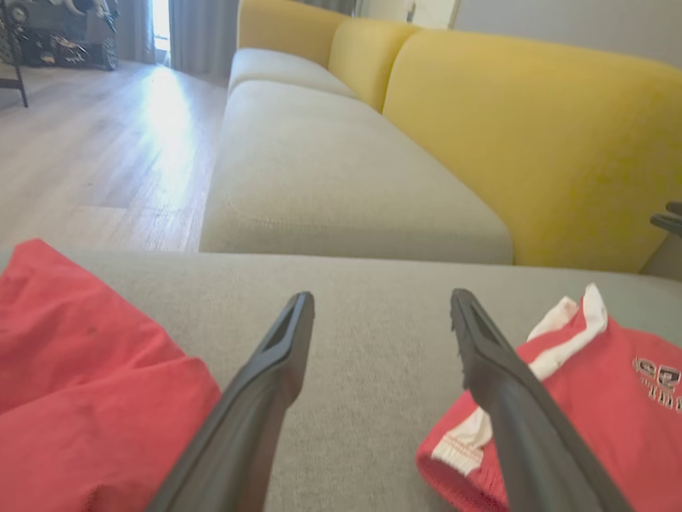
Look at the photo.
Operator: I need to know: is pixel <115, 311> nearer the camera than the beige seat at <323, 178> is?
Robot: yes
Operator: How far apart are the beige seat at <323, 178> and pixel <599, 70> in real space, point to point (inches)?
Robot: 20.8 in
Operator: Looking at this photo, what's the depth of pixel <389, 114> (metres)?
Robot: 1.425 m
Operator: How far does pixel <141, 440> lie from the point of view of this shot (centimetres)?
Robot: 15.9 cm
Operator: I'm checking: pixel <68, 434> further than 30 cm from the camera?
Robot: no
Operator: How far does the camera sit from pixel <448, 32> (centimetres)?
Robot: 115.3 cm
